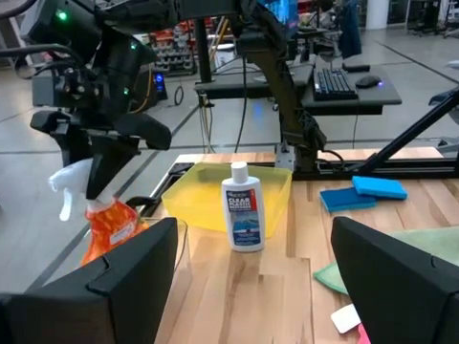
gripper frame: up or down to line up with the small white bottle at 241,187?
Down.
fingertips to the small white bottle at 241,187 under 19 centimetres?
No.
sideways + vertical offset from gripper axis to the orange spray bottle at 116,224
Left: 15.6 centimetres, down: 14.1 centimetres.
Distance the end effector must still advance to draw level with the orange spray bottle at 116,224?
25.6 centimetres.
